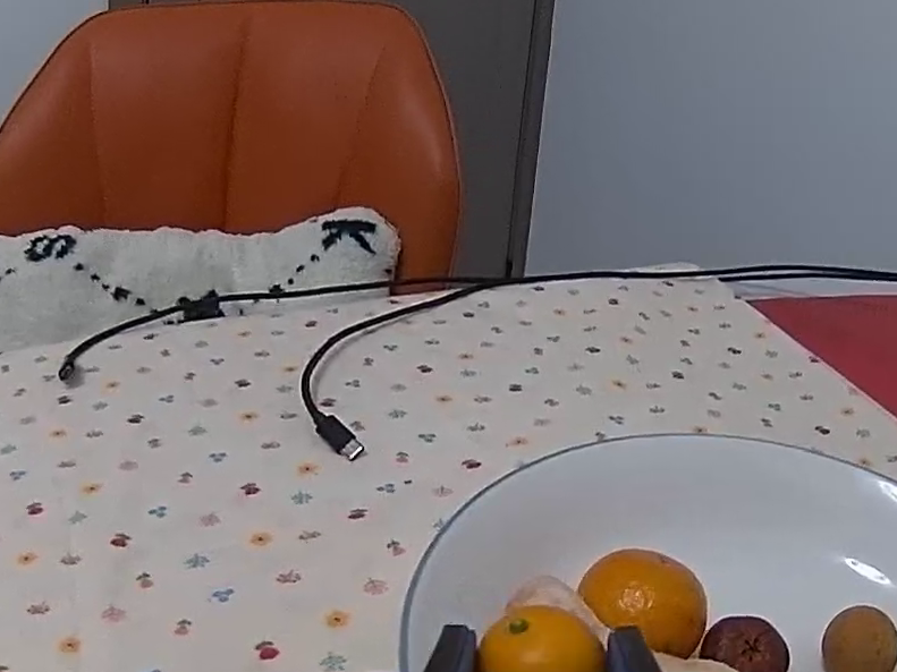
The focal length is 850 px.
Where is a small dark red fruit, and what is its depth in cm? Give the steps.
Position in the image: (767, 653)
Opposite edges: (707, 629), (789, 661)
Span in the image = sqrt((789 - 707)^2 + (661 - 629)^2) = 88 px
True span: about 2.6 cm
Depth = focal length * true span / span in the image = 850 * 2.6 / 88 = 25.1 cm
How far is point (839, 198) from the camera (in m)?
1.037
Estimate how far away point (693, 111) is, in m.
1.276
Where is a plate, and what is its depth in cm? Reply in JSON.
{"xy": [792, 536], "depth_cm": 29.0}
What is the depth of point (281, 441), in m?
0.341
